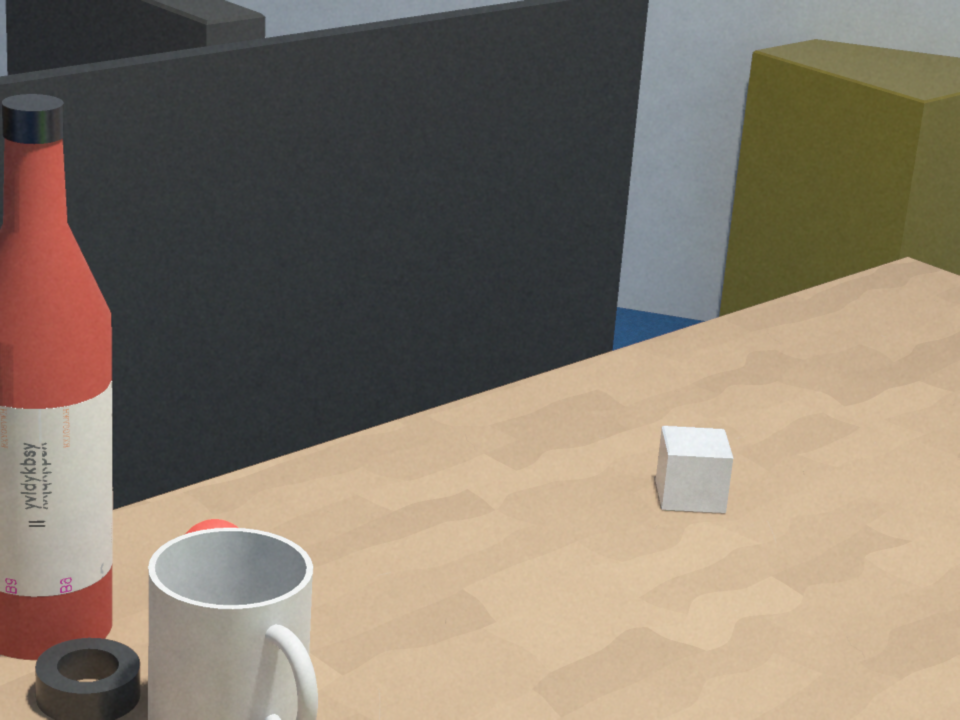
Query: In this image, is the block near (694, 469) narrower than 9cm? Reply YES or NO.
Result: YES
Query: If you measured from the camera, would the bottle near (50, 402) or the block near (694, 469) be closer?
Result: The bottle, it seems.
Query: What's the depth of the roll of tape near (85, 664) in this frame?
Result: That's 104.9cm.
